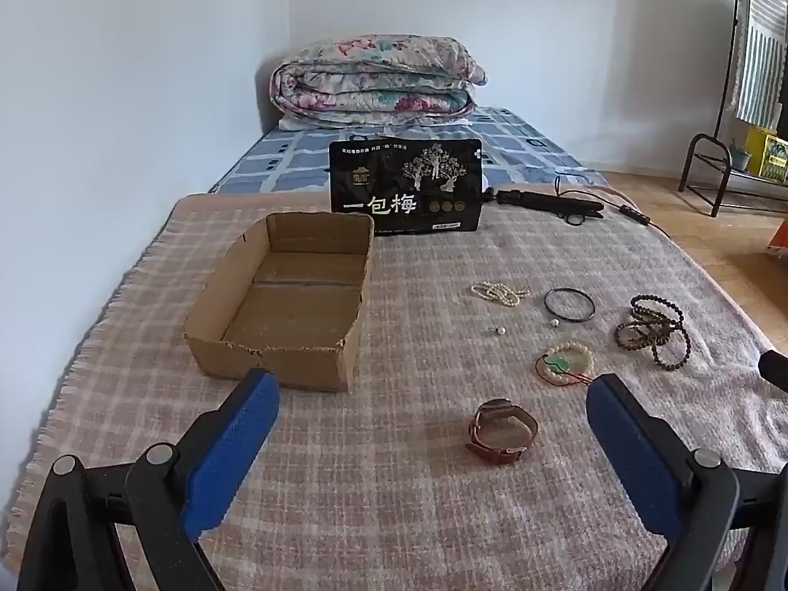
[request] In a smallest-to-largest lineup, would putting the black snack bag at 414,185 after the red-strapped watch be a mistake?
[reply] no
[request] Would a positive result for the width of the black snack bag at 414,185 minus the width of the red-strapped watch indicate a calculation mistake?
[reply] no
